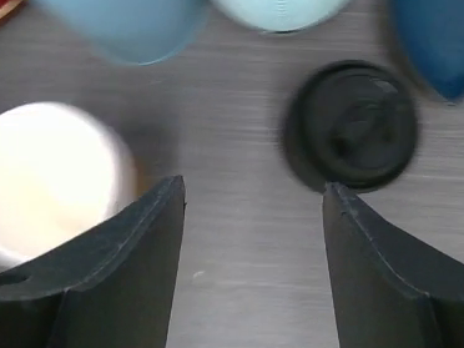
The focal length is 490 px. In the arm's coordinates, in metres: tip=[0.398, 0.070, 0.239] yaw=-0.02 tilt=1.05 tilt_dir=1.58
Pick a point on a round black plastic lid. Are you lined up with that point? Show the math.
Round black plastic lid: pixel (351, 132)
Where the gripper would land if it went straight down: (269, 211)
Offset right in the picture ~ 0.053 m
Offset up in the picture ~ 0.048 m
Picture right, in the arm's axes = (cos(yaw), sin(yaw)) = (cos(-0.02), sin(-0.02)) = (1.000, -0.020)
Picture up, in the arm's axes = (-sin(yaw), cos(yaw)) = (0.020, 1.000)
Move = offset right * picture right + offset up * picture up = 0.053 * (1.000, -0.020) + 0.048 * (0.020, 1.000) = (0.054, 0.047) m
Goal = tip + move = (0.398, 0.070) + (0.054, 0.047) = (0.452, 0.117) m
Length of the move = sqrt(0.054**2 + 0.047**2) = 0.072 m
Lined up (within 0.02 m)? 0.072 >= 0.02, so no
